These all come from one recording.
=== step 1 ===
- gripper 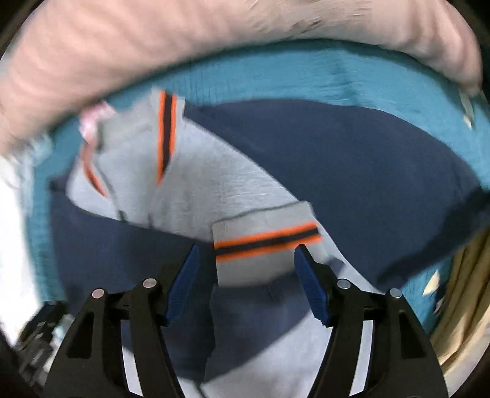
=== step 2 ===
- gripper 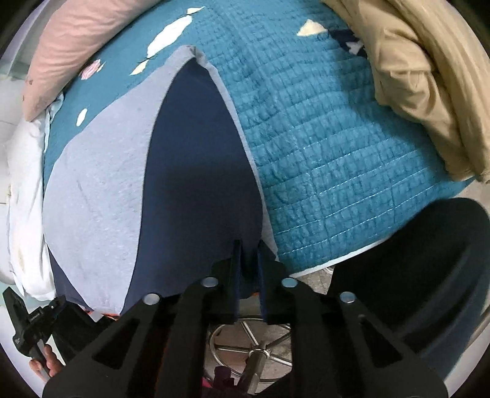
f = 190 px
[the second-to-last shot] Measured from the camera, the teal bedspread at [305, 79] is 0.166 meters away.
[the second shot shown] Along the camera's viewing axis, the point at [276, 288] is 0.077 meters out.
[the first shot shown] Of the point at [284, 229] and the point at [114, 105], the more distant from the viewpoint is the point at [114, 105].
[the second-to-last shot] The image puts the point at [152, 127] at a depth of 0.167 meters.
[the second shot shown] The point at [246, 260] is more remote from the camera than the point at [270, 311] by 0.054 meters.
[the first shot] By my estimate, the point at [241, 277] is 0.139 meters from the camera.
